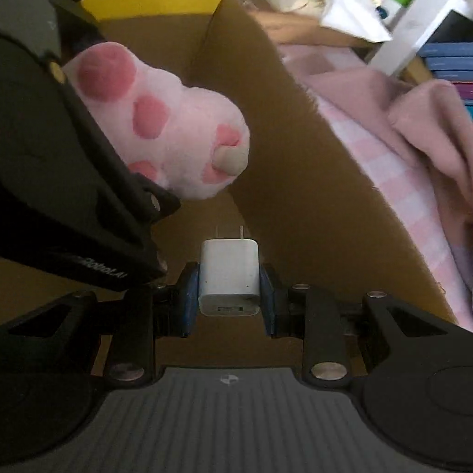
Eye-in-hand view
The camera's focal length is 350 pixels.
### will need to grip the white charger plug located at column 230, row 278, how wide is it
2.2 cm

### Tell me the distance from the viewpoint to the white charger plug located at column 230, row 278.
12.5 cm

